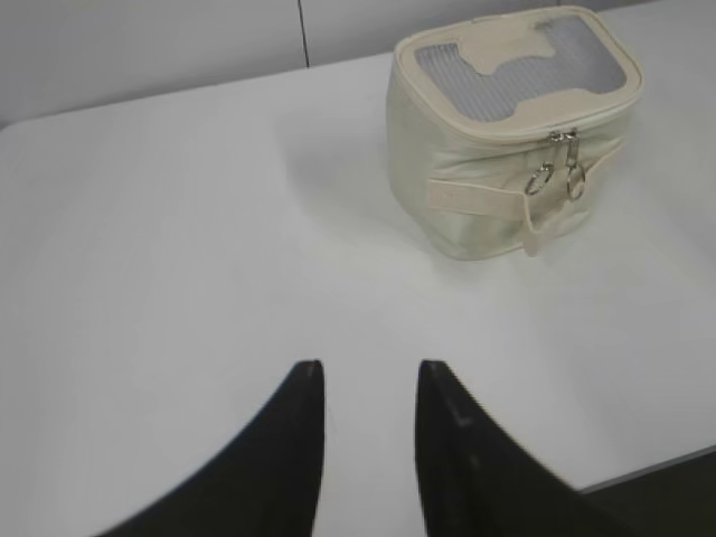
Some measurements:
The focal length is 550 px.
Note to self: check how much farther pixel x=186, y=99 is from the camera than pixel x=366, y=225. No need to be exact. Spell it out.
Twelve centimetres.
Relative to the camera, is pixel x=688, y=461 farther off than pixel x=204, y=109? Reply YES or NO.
NO.
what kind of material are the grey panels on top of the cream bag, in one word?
mesh
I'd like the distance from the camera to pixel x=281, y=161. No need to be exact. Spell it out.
Fifty-six centimetres.
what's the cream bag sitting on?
a plain white tabletop
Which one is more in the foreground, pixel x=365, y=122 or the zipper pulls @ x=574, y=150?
The zipper pulls @ x=574, y=150.
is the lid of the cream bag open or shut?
it's shut
